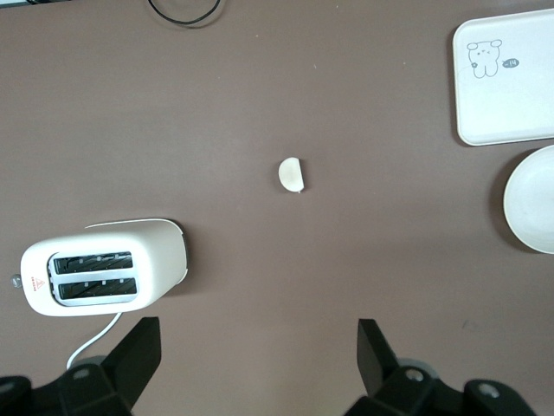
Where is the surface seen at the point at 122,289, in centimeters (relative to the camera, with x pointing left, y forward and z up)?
(25.5, 54.2, -12.7)

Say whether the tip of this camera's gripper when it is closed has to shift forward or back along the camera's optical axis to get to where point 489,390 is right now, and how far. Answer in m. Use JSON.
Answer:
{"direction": "back", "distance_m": 0.069}

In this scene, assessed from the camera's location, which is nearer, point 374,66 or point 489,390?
point 489,390

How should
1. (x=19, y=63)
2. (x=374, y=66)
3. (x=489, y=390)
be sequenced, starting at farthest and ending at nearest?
(x=19, y=63) > (x=374, y=66) > (x=489, y=390)

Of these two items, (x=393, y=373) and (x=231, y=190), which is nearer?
(x=393, y=373)

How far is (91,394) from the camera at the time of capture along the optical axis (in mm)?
92

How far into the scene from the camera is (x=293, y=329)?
26.17 inches

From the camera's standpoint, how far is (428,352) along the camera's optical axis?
25.67 inches

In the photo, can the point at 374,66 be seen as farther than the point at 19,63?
No

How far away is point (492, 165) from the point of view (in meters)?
0.615

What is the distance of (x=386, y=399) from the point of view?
9.0cm

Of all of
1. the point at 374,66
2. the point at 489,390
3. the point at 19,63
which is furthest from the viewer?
the point at 19,63

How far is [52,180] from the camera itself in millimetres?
668

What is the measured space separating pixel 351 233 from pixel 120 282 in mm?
415

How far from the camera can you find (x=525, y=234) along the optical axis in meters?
0.610

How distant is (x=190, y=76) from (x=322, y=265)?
1.444 feet

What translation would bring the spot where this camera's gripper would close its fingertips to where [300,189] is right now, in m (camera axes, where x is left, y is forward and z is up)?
(-0.049, 0.452, 0.103)

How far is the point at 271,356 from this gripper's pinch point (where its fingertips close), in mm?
557

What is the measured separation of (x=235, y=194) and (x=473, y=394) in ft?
1.891

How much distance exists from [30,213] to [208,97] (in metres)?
0.434

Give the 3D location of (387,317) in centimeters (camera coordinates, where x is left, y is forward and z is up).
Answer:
(-21.0, 65.1, -20.6)

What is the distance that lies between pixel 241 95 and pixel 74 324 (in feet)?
1.900

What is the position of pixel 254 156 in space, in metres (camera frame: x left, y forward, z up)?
(0.049, 0.640, 0.105)

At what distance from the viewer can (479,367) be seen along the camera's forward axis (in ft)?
2.129

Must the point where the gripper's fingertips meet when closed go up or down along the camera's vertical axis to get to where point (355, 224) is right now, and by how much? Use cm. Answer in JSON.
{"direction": "up", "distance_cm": 3.7}

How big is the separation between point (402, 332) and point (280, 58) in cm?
57.3

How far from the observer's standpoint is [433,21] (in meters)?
0.599
